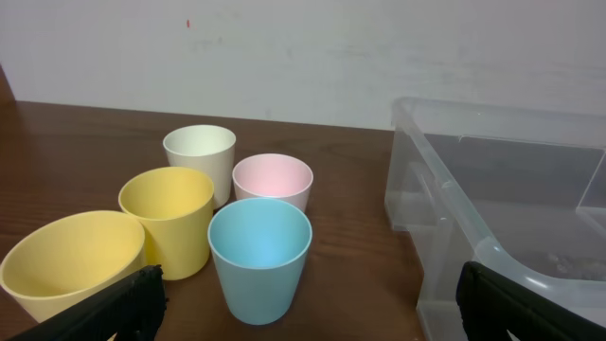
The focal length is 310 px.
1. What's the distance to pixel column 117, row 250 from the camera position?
The depth is 252 mm.
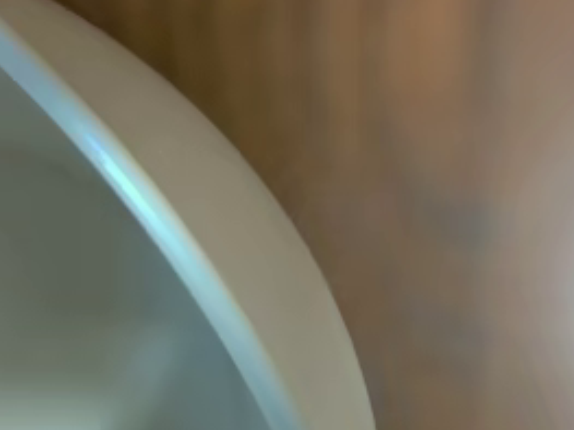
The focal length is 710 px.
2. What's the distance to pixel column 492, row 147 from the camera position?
The depth is 121 mm.
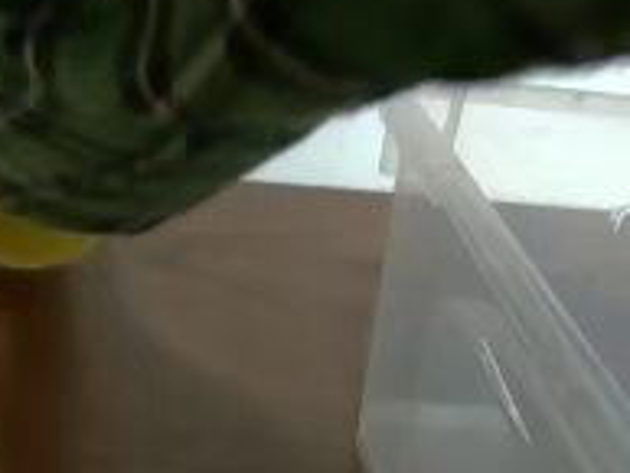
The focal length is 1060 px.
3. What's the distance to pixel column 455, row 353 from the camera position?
The depth is 344 mm.
